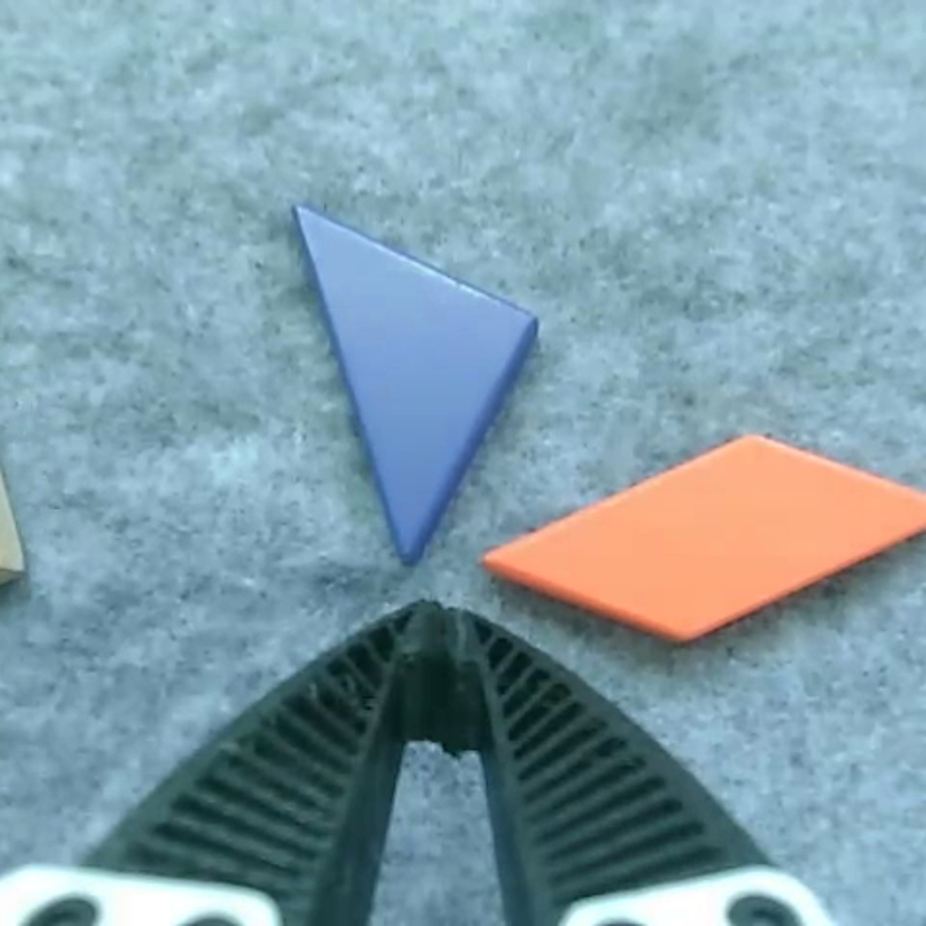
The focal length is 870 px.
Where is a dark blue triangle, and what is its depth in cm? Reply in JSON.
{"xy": [417, 369], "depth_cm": 14.3}
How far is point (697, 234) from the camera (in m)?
0.155
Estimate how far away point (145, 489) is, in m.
0.148
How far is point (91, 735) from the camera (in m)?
0.139
